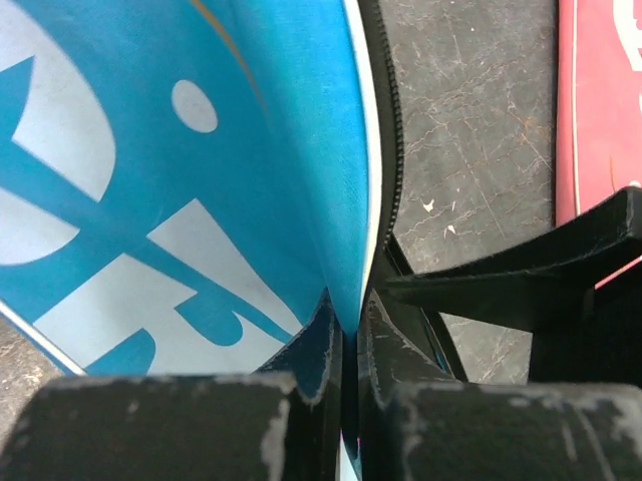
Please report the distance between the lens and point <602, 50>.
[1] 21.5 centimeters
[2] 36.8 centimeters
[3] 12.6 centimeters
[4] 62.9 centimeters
2
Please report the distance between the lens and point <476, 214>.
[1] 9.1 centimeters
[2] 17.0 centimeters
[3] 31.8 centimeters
3
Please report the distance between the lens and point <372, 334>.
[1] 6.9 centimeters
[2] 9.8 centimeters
2
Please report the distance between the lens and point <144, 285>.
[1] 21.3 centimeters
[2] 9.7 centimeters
1
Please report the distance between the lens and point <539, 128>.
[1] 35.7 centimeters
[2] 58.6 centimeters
1
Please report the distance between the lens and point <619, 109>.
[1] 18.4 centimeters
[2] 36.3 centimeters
2
